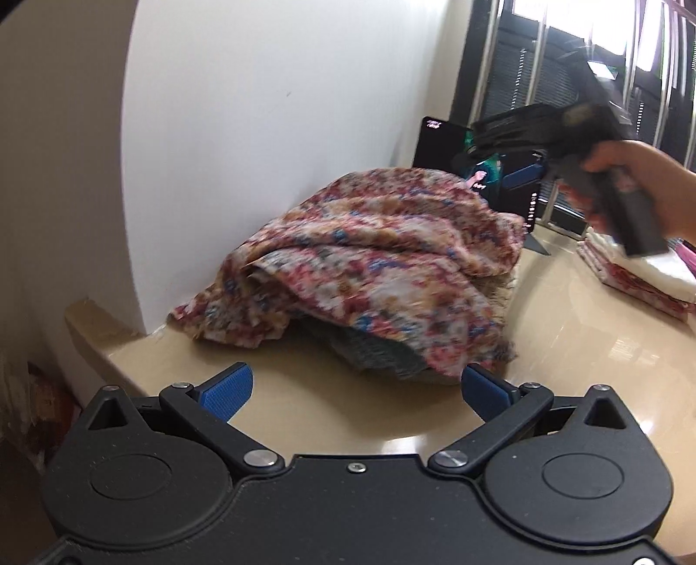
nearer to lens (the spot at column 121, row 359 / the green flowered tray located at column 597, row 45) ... Green flowered tray not found
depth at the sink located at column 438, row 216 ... No sink visible
the crumpled floral cloth located at column 365, row 269 depth (from camera) ... 20.5cm
depth at the spot at column 435, row 40 ... 59.0cm
